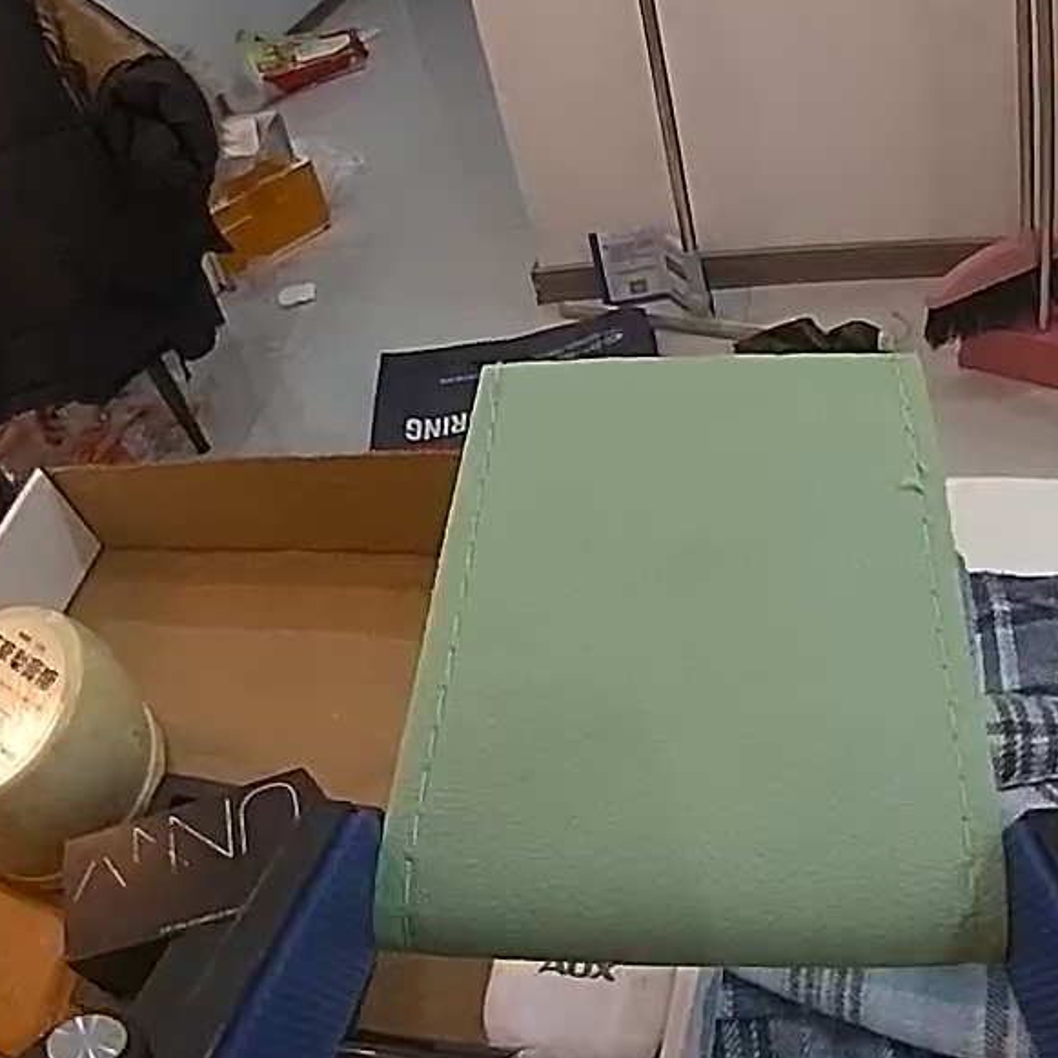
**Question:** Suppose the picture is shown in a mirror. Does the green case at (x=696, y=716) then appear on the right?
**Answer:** No.

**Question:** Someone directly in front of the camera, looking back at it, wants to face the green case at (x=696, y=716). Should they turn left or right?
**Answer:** Left.

